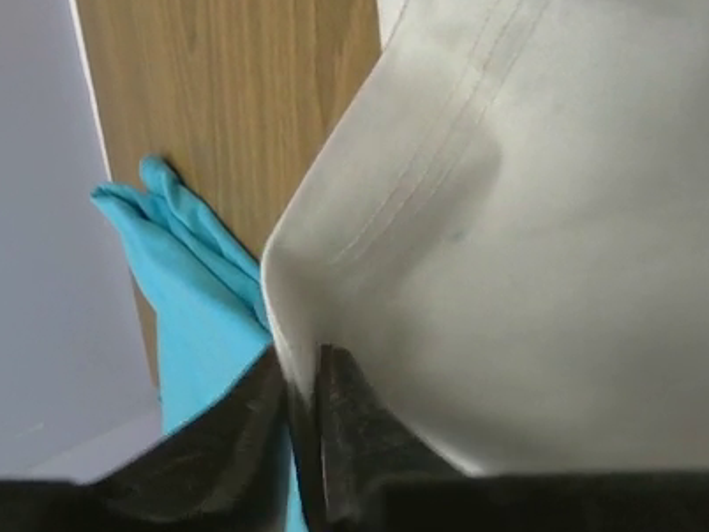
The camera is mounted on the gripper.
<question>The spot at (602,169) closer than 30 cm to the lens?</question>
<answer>yes</answer>
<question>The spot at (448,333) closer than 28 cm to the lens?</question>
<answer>yes</answer>
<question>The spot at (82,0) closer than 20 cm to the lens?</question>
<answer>no</answer>
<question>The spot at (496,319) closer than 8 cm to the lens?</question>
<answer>no</answer>
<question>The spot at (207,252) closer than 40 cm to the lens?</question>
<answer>yes</answer>
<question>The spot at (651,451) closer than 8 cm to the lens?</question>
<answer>no</answer>
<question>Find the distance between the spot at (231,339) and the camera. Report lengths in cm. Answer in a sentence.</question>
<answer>Measured from the camera, the spot at (231,339) is 30.4 cm away.</answer>
